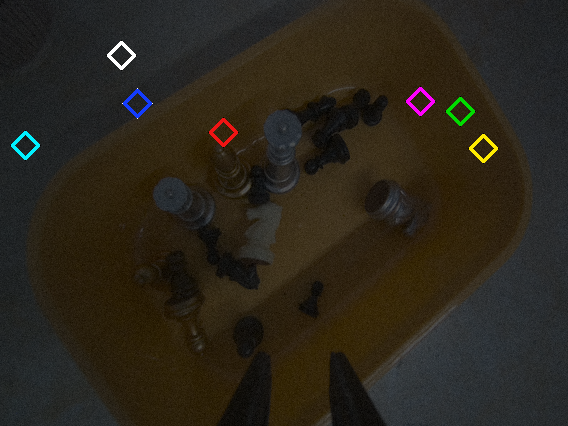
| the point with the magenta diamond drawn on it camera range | 16 cm |
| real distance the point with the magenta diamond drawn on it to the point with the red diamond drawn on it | 13 cm |
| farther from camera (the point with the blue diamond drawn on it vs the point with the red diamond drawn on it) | the point with the blue diamond drawn on it |
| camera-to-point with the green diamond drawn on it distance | 15 cm |
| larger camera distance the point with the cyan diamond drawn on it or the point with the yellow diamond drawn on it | the point with the cyan diamond drawn on it |
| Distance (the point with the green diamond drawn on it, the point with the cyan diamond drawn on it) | 28 cm |
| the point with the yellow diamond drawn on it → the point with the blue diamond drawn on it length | 23 cm |
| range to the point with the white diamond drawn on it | 18 cm |
